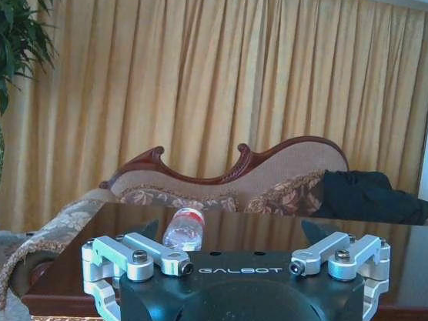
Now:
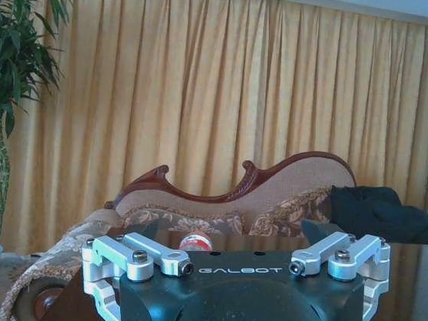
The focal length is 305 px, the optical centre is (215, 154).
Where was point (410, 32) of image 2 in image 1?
[410, 18]
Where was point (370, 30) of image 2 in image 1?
[370, 15]
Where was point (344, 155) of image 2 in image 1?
[338, 141]
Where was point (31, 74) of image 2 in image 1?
[24, 51]
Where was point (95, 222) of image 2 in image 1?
[90, 200]
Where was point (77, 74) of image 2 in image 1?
[72, 52]
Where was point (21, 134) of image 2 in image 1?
[15, 112]
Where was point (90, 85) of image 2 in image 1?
[85, 64]
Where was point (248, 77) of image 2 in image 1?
[245, 60]
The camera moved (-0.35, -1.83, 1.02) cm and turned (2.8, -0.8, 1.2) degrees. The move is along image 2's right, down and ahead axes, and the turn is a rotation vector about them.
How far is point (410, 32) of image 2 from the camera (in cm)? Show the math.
Same point in image 1: (410, 18)
Lens distortion: small
Without the rotation = (410, 18) rotated by (-2.8, 0.8, -1.2) degrees = (409, 30)
Shift in y = 30 - 32 = -2 px, too small to triangulate
Depth by eye ≈ 279.0 cm
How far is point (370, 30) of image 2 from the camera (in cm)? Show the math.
Same point in image 1: (370, 15)
Lens distortion: small
Without the rotation = (370, 15) rotated by (-2.8, 0.8, -1.2) degrees = (369, 29)
Shift in x = 369 - 370 = -1 px, too small to triangulate
Depth by eye ≈ 273.2 cm
